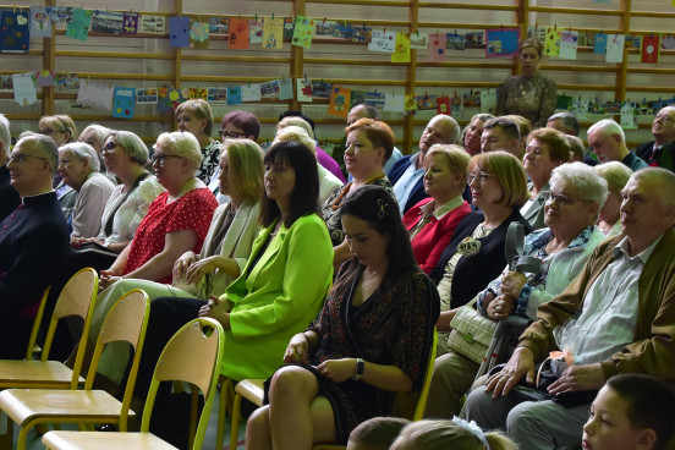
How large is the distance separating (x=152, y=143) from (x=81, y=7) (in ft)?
3.78

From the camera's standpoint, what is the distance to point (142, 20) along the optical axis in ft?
28.7

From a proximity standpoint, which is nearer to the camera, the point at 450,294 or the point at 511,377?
the point at 511,377

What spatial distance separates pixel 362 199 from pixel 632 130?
7.41m

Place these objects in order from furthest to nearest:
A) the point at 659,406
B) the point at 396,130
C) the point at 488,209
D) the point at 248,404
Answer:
the point at 396,130, the point at 248,404, the point at 488,209, the point at 659,406

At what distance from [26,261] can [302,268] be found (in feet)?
3.77

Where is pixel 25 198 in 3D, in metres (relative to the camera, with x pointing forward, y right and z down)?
(4.54, -1.25, -0.11)

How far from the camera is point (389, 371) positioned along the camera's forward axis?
3.35 meters

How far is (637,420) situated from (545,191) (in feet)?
7.39

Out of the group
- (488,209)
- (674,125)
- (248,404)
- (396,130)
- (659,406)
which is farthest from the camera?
(396,130)

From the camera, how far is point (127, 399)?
367cm

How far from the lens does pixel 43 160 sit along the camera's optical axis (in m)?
4.52

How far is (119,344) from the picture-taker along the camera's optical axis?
443 centimetres

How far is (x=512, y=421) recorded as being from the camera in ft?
11.7

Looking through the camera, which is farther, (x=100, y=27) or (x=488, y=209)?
(x=100, y=27)

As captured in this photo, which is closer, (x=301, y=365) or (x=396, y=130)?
(x=301, y=365)

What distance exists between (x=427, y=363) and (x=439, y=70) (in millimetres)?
6714

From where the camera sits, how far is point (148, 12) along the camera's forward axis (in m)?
8.82

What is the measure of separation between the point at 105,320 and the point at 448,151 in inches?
61.5

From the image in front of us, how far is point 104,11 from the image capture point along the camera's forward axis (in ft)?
28.2

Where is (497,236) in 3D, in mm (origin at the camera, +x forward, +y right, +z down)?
(4330, 586, 43)

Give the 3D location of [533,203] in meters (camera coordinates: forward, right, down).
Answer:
(5.01, 0.83, -0.09)

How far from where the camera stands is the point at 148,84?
351 inches
